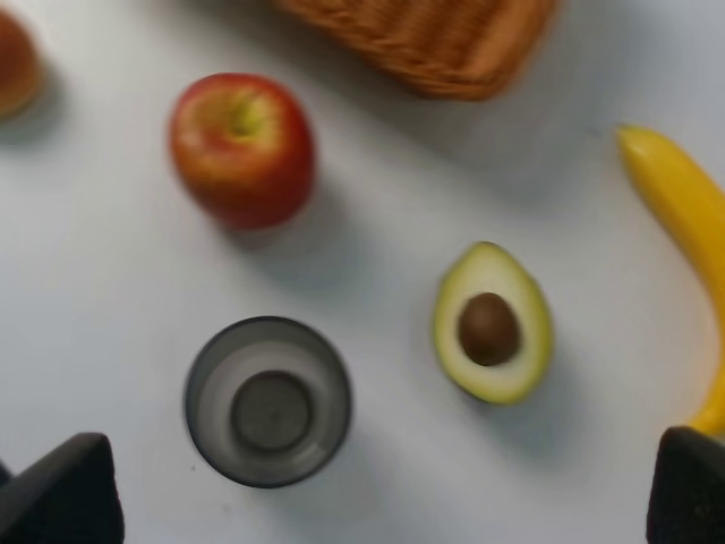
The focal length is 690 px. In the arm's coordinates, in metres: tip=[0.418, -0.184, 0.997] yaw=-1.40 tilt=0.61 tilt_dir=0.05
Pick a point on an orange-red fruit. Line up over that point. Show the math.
Orange-red fruit: at (16, 62)
Where the gripper would land: (310, 429)
Error right in the picture ~ -0.161 m
Error up in the picture ~ 0.190 m
Picture right, in the arm's axes = (cos(yaw), sin(yaw)) = (cos(-1.40), sin(-1.40)) = (0.170, -0.985)
Picture up, in the arm's axes = (-sin(yaw), cos(yaw)) = (0.985, 0.170)
Move = error right * picture right + error up * picture up = -0.161 * (0.170, -0.985) + 0.190 * (0.985, 0.170) = (0.160, 0.191) m
New position = tip + move = (0.418, -0.184) + (0.160, 0.191) = (0.578, 0.007) m
Distance to move = sqrt(0.160**2 + 0.191**2) = 0.249 m
Lined up before moving (within 0.02 m)? 0.249 >= 0.02, so no
